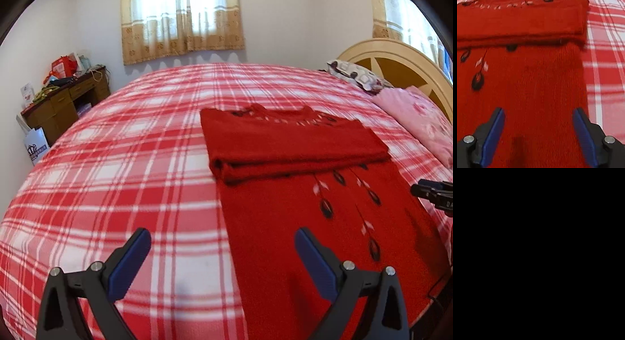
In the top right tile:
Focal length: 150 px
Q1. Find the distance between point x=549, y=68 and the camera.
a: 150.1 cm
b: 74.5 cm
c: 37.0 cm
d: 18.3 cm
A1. d

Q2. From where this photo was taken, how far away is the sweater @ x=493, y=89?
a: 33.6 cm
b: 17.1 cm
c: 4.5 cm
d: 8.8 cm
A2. b

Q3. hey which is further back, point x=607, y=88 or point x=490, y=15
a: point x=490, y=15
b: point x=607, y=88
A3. a

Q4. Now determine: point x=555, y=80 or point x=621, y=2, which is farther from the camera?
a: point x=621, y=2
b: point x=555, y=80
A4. a

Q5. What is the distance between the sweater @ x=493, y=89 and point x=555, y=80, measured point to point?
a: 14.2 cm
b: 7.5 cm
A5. b

